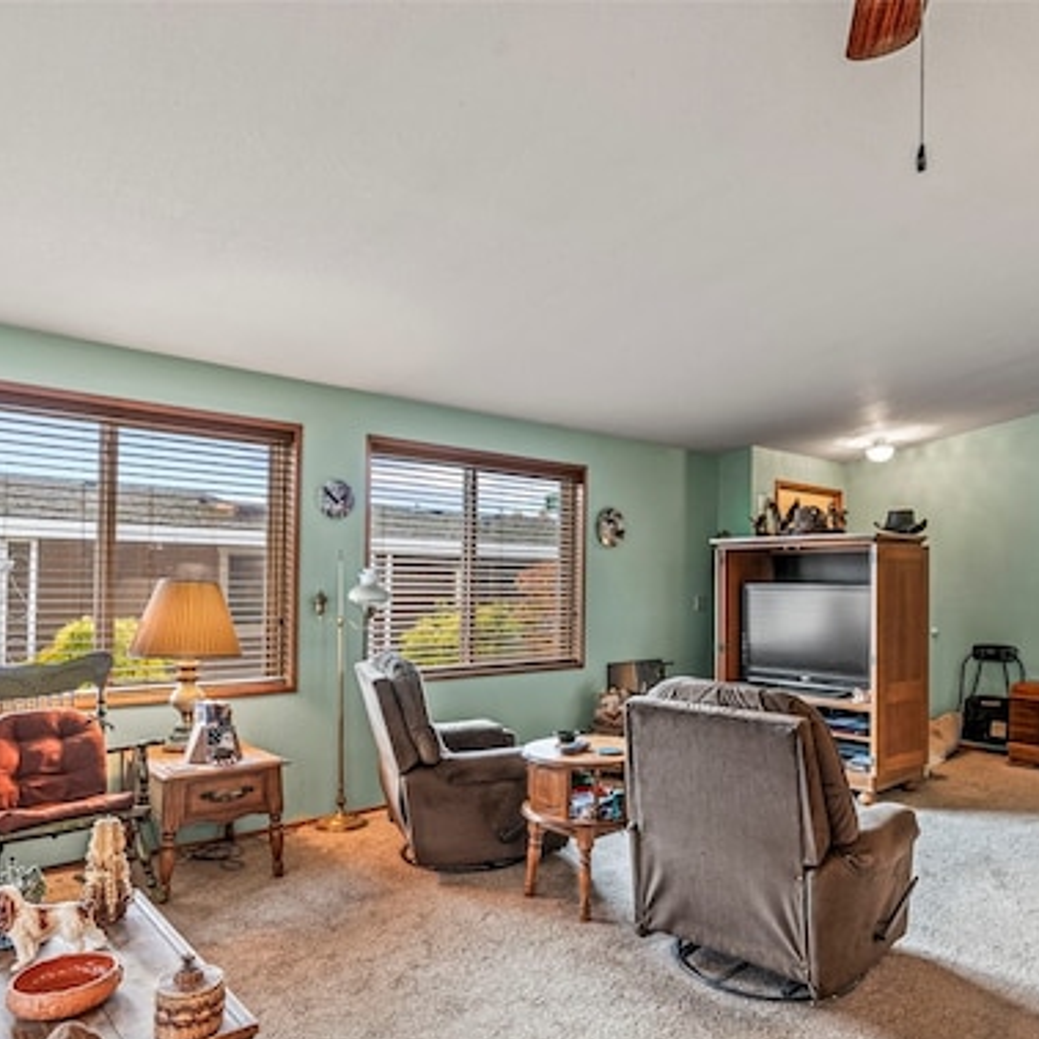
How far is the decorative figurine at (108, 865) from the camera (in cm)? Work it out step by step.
Edges: (107, 816), (107, 928)
Actual size ≈ 28.1 cm
Apparent size = 928 - 816 = 112 px
Focal length ≈ 810 px
Depth = focal length * actual size / apparent size = 810 * 28.1 / 112 = 203.2 cm
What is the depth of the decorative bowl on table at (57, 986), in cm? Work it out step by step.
Edges: (6, 999), (122, 974)
Actual size ≈ 24.1 cm
Apparent size = sqrt((122 - 6)^2 + (999 - 974)^2) = 119 px
Depth = focal length * actual size / apparent size = 810 * 24.1 / 119 = 164.0 cm
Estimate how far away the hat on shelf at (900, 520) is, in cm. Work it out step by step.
Edges: (877, 524), (927, 526)
Actual size ≈ 32.6 cm
Apparent size = sqrt((927 - 877)^2 + (526 - 524)^2) = 50 px
Depth = focal length * actual size / apparent size = 810 * 32.6 / 50 = 528.1 cm
